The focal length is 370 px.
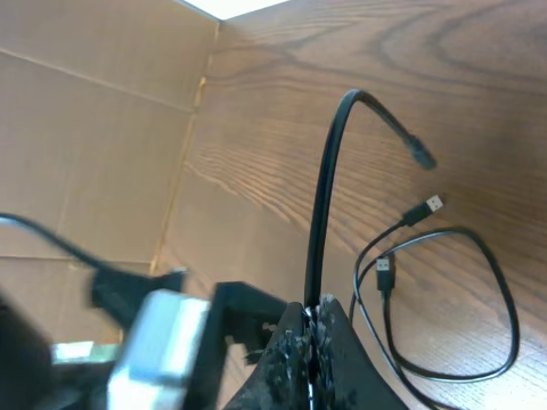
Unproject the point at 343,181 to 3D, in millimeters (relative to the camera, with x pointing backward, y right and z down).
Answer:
(-458, 89, -29)

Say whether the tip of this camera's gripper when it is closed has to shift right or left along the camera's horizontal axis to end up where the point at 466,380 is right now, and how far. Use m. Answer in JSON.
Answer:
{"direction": "right", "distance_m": 0.158}

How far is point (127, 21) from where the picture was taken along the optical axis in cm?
76.2

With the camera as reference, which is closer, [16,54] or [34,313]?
[16,54]

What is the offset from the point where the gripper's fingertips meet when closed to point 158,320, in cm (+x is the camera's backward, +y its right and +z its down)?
(-5.4, -5.2, 1.1)

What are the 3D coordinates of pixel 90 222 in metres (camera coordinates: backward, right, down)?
(-0.831, -0.392, 0.038)

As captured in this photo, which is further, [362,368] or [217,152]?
[217,152]

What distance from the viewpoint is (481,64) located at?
33.3 centimetres

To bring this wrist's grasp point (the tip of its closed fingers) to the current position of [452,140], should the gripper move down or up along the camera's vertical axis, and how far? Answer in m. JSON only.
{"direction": "up", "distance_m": 0.097}

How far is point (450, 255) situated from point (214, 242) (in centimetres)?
46.4

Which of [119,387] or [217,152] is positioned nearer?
[119,387]

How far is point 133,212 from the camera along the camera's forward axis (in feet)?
2.86

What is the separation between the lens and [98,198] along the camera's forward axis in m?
0.82

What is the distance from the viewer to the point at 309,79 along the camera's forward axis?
1.799 feet

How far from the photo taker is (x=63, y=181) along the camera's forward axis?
781mm

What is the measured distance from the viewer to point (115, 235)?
2.849ft

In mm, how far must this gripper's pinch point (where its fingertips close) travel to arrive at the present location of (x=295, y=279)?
415

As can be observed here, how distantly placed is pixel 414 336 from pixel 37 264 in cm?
77.7

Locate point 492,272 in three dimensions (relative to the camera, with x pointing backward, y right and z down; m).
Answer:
(-0.298, 0.186, 0.058)

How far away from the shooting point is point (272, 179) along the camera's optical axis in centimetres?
58.4

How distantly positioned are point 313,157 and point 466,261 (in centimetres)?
25.4

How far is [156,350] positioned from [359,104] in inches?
15.50

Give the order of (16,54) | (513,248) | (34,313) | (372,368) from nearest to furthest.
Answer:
(372,368), (513,248), (16,54), (34,313)

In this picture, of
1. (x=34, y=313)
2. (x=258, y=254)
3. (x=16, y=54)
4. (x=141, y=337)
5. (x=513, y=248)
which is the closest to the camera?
(x=141, y=337)

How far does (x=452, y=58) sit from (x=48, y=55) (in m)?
0.71

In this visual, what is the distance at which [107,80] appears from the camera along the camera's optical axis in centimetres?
77.4

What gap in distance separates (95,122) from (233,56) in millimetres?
312
